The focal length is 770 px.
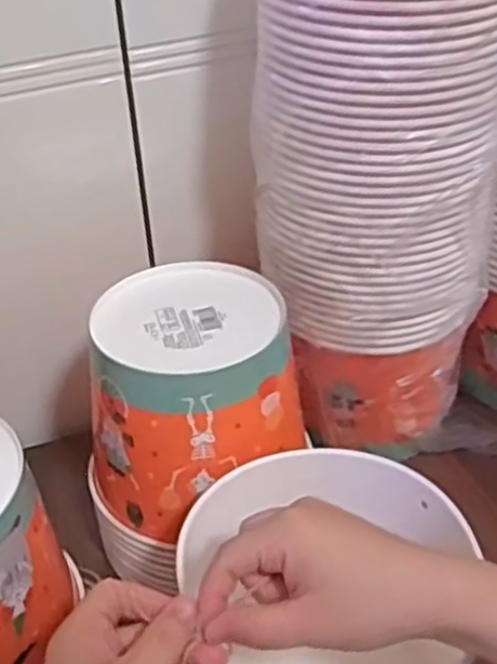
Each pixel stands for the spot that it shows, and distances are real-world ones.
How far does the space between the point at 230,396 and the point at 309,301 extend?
0.402 feet

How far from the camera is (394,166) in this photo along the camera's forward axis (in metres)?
0.483

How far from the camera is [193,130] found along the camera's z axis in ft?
1.979

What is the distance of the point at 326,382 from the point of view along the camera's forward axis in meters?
0.614

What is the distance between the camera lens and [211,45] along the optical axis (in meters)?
0.576

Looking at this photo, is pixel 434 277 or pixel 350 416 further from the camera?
pixel 350 416

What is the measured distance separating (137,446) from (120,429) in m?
0.016

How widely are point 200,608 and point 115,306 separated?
0.224 metres

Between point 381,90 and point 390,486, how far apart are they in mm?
237

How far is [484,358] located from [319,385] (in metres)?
0.175

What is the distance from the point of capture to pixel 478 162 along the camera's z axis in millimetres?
503

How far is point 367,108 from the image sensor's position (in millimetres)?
459

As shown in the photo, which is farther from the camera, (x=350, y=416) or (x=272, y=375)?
(x=350, y=416)

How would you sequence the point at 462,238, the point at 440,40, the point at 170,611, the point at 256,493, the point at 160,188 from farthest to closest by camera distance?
the point at 160,188, the point at 462,238, the point at 256,493, the point at 440,40, the point at 170,611

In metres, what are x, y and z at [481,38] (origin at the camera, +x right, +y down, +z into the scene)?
(0.134, -0.169, 0.441)

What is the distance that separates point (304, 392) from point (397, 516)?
183mm

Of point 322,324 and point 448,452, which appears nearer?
point 322,324

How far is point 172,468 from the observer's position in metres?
0.499

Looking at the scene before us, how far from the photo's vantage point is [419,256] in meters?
0.525

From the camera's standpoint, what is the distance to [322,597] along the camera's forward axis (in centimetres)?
35.1

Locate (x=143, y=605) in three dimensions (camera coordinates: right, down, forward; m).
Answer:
(-0.052, 0.133, 0.389)

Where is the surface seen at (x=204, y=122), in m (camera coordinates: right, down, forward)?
(-0.035, -0.166, 0.602)

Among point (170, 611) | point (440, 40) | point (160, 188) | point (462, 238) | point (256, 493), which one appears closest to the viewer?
point (170, 611)
